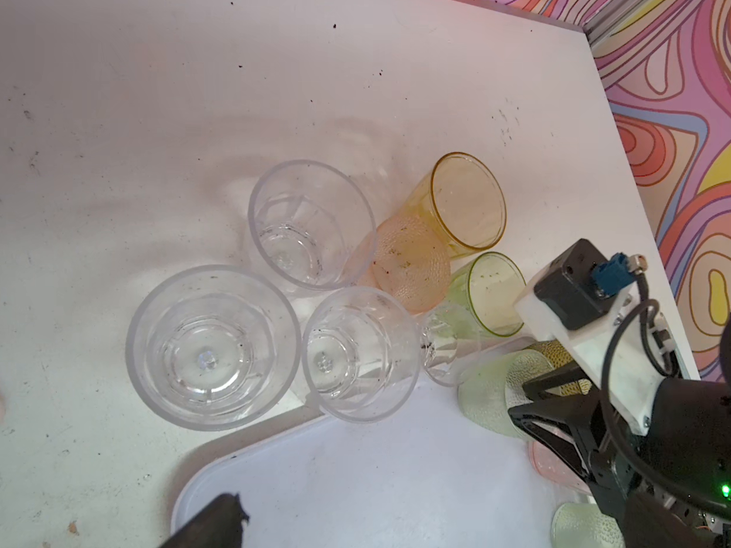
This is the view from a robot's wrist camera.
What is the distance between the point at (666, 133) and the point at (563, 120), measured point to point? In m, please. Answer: 0.235
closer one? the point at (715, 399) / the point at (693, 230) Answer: point at (715, 399)
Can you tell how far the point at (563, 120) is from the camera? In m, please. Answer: 0.580
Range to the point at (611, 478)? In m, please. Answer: 0.178
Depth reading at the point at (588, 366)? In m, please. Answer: 0.186
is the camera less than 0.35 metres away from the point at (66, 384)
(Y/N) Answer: Y.
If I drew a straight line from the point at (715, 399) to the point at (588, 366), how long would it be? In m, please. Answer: 0.062
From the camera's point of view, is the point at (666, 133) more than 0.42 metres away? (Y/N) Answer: Y.
